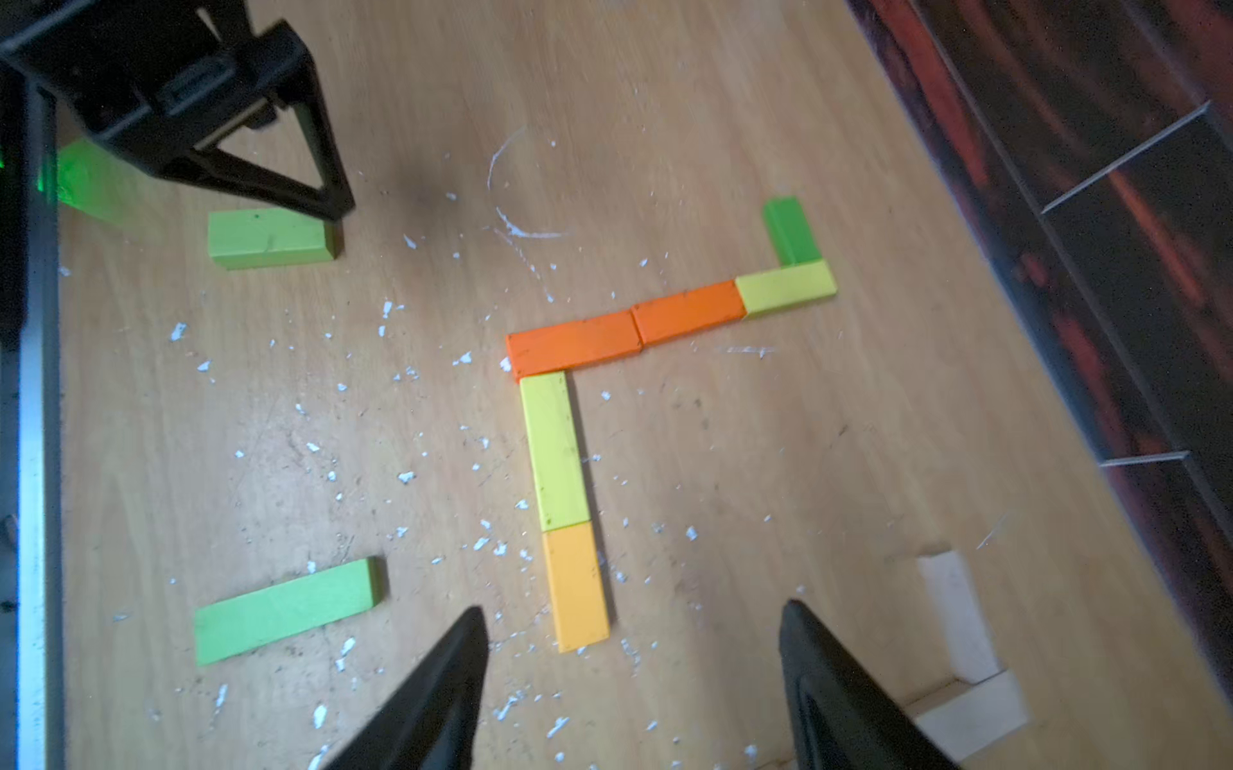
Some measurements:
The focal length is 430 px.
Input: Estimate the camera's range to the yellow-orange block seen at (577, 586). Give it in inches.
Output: Around 9.7 inches.
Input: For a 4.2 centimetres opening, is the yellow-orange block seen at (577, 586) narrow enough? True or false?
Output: True
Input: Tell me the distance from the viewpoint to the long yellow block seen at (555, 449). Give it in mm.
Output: Close to 268 millimetres.
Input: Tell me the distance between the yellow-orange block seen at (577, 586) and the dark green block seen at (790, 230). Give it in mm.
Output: About 309 millimetres.
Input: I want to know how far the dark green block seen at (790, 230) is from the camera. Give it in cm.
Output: Estimated at 36.8 centimetres.
